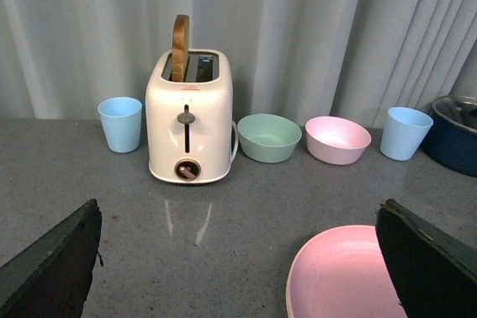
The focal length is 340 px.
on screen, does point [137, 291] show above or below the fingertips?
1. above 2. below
2
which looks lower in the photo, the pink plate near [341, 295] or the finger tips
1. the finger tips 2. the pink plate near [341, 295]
2
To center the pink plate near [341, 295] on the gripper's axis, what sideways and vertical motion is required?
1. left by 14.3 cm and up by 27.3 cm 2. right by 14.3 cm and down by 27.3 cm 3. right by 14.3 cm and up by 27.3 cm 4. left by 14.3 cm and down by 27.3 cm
2
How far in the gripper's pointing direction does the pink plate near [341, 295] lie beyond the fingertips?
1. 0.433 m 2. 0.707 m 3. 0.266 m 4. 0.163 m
4
